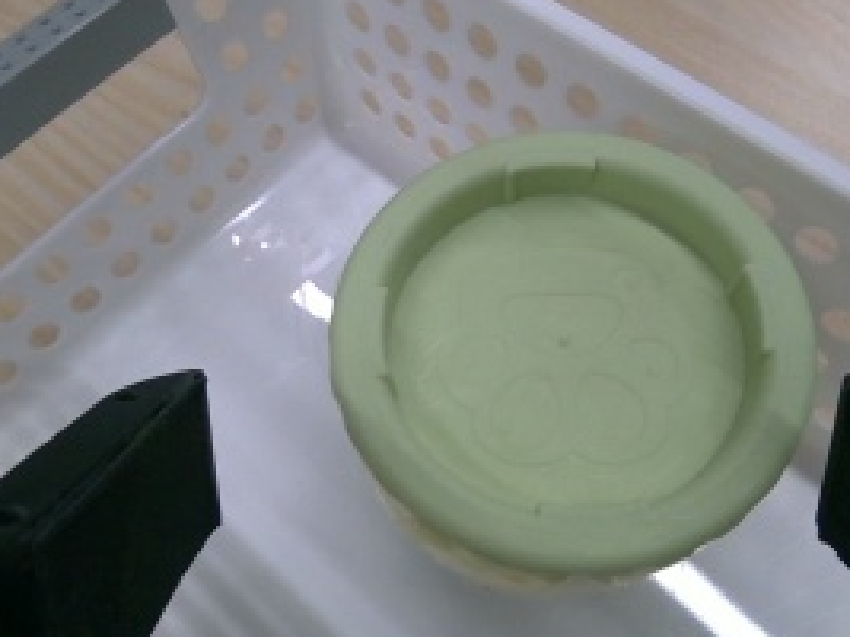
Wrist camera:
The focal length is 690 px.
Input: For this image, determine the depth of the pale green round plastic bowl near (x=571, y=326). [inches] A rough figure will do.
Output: 5 in
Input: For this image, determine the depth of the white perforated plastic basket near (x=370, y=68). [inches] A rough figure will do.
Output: 8 in
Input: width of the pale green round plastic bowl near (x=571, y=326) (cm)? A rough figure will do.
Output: 8 cm
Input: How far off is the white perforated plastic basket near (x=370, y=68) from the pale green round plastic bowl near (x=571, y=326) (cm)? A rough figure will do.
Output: 12 cm
